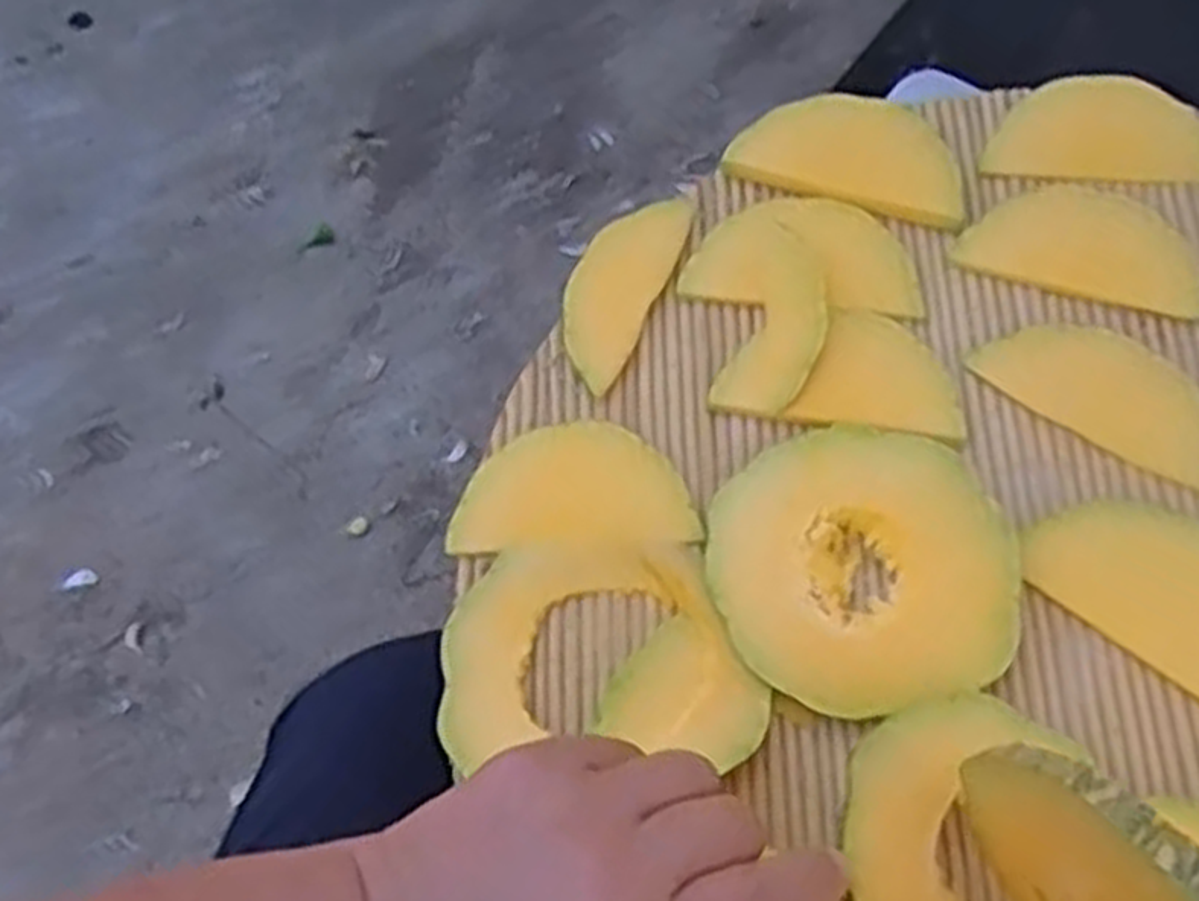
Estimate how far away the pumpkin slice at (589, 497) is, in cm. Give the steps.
Opposite edges: (446, 530), (699, 516)
Real size ≈ 9.6 cm
Size in the image = √((699 − 446)² + (530 − 516)²) = 253 px
Focal length ≈ 1210 px
Depth = focal length × real size / size in the image = 1210 × 9.6 / 253 = 45.9 cm
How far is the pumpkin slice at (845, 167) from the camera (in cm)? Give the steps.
Opposite edges: (725, 148), (965, 208)
Real size ≈ 10.3 cm
Size in the image = √((965 − 725)² + (208 − 148)²) = 247 px
Depth = focal length × real size / size in the image = 1210 × 10.3 / 247 = 50.5 cm
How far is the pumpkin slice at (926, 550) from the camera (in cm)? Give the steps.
Opposite edges: (706, 572), (1020, 572)
Real size ≈ 11.4 cm
Size in the image = 1020 − 706 = 314 px
Depth = focal length × real size / size in the image = 1210 × 11.4 / 314 = 43.9 cm
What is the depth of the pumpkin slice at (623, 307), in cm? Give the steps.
Opposite edges: (687, 198), (589, 389)
Real size ≈ 8.6 cm
Size in the image = √((687 − 589)² + (389 − 198)²) = 215 px
Depth = focal length × real size / size in the image = 1210 × 8.6 / 215 = 48.4 cm
